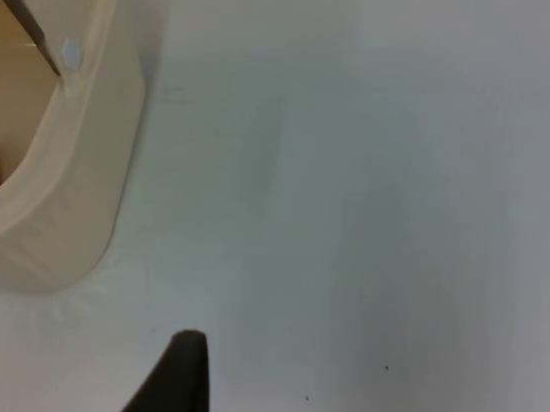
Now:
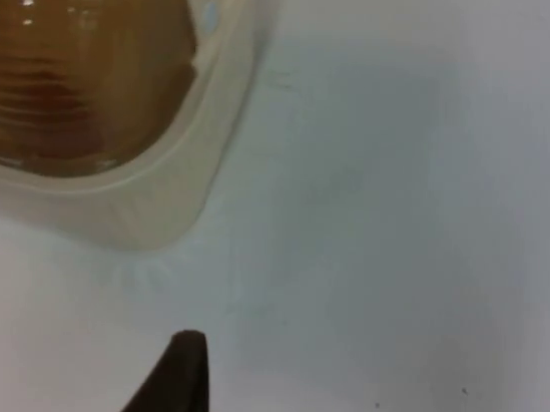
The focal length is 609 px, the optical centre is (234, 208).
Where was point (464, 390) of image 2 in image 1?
[384, 367]
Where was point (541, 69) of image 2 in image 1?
[416, 49]
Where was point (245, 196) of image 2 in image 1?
[155, 216]
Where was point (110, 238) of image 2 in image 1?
[21, 281]
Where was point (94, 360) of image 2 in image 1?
[25, 405]
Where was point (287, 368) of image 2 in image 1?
[215, 377]
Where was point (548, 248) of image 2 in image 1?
[443, 217]
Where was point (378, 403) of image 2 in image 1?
[306, 395]
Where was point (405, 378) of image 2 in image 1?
[328, 366]
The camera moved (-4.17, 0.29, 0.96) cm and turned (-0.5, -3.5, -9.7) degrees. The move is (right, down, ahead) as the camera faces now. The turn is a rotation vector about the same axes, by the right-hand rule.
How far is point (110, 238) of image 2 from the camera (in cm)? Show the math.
Same point in image 1: (21, 281)
Lens distortion: small
Corrected for the turn = (21, 281) rotated by (0.5, 3.5, 9.7) degrees = (53, 241)
Shift in x = 53 - 110 = -57 px
Pixels from centre = 53 - 234 = -181 px
Depth = (focal length * move right - pixels from centre * move ahead) / shift = (609 * (-4.17) - (-181) * 0.96) / (-57) = (-2539.53 - (-173.76)) / (-57) = -2365.77 / (-57) = 41.5 cm
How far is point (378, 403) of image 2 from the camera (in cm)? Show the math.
Same point in image 1: (306, 395)
Lens distortion: small
Corrected for the turn = (306, 395) rotated by (0.5, 3.5, 9.7) degrees = (311, 403)
Shift in x = 311 - 378 = -67 px
Pixels from centre = 311 - 234 = 77 px
Depth = (focal length * move right - pixels from centre * move ahead) / shift = (609 * (-4.17) - 77 * 0.96) / (-67) = (-2539.53 - 73.92) / (-67) = -2613.45 / (-67) = 39.0 cm
